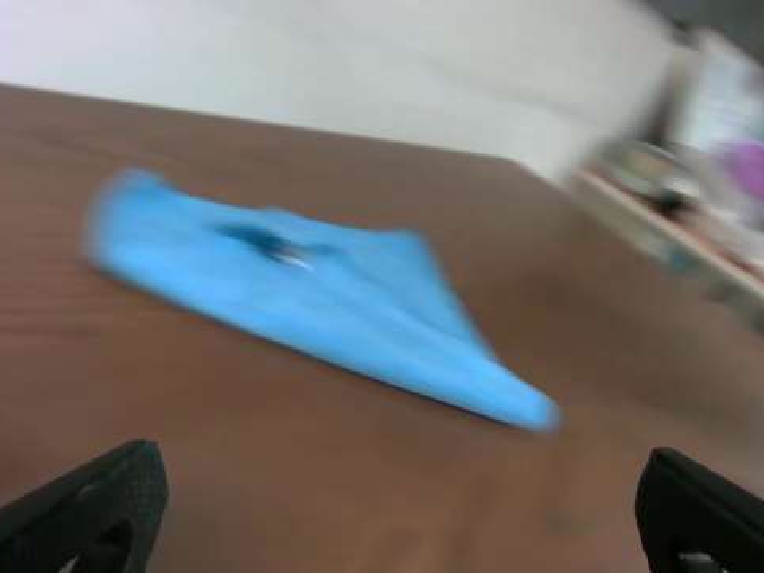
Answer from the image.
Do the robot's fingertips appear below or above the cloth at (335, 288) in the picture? Below.
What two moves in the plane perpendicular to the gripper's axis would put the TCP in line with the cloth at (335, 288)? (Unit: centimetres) 5.2 cm left, 11.8 cm down.
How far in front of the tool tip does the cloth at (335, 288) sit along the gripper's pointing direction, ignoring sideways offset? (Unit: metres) About 0.315 m.
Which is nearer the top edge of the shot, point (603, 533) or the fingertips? The fingertips.
